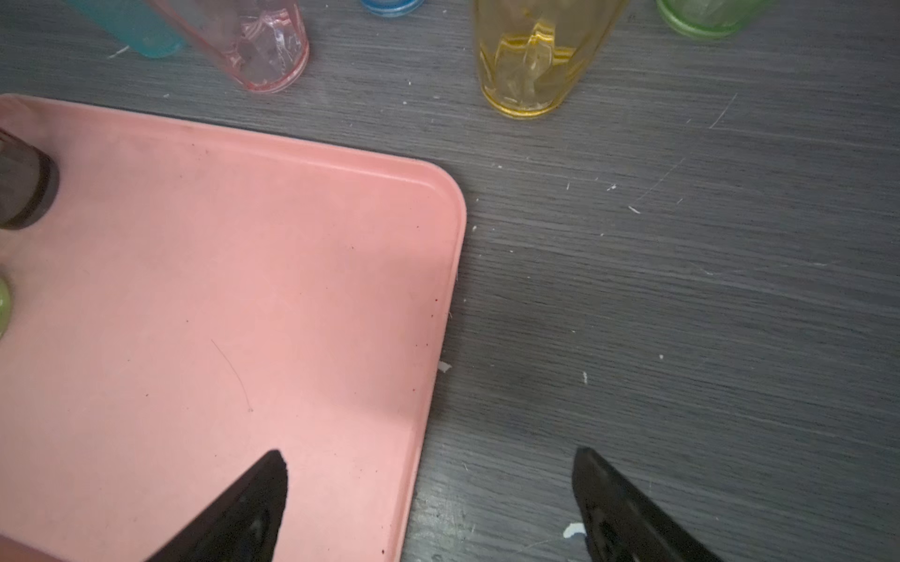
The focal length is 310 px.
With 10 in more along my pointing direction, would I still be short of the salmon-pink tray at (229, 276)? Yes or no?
no
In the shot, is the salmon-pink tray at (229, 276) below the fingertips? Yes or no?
no
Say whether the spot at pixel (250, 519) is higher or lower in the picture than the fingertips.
lower
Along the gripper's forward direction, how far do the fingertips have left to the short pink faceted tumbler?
approx. 6.6 in
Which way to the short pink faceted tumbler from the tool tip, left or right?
left
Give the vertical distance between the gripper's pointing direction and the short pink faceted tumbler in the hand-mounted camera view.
up 5.0 in
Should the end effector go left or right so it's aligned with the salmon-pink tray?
left
